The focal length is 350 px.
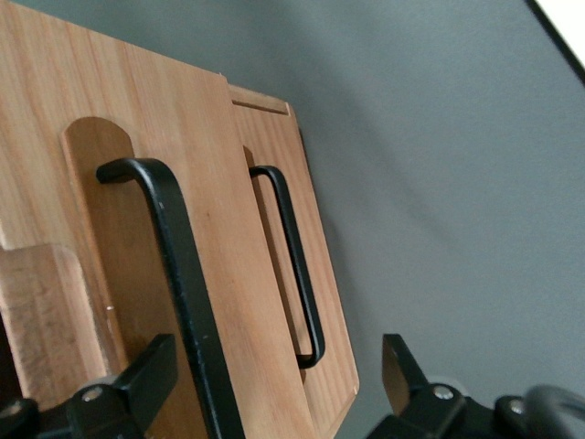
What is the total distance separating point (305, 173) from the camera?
0.392 meters

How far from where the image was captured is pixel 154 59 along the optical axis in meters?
0.200

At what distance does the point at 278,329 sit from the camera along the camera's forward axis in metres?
0.245

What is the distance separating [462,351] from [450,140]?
0.211 metres

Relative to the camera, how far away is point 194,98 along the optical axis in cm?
22.2

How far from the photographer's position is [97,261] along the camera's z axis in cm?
14.7

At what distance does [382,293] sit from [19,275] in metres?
0.327

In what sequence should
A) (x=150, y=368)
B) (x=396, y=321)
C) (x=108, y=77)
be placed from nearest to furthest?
(x=150, y=368), (x=108, y=77), (x=396, y=321)

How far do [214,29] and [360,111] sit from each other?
21.7 cm

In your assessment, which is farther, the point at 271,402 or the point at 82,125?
the point at 271,402

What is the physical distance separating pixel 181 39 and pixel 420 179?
1.156 ft

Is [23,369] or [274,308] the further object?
[274,308]

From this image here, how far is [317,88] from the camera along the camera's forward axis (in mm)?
381

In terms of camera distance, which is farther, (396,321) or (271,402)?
(396,321)

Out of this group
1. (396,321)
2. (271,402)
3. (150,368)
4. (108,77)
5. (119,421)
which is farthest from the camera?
(396,321)

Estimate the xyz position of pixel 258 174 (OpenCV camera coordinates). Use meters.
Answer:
(-0.030, -0.036, 0.277)

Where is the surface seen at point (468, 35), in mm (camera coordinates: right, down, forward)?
(152, -164, 309)

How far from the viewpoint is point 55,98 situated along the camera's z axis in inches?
5.86

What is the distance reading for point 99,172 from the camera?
0.151 meters

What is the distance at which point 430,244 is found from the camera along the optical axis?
0.352 meters

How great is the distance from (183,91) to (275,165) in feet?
0.441

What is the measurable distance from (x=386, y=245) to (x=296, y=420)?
0.645 feet

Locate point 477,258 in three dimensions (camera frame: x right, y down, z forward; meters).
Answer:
(0.172, 0.036, 0.333)
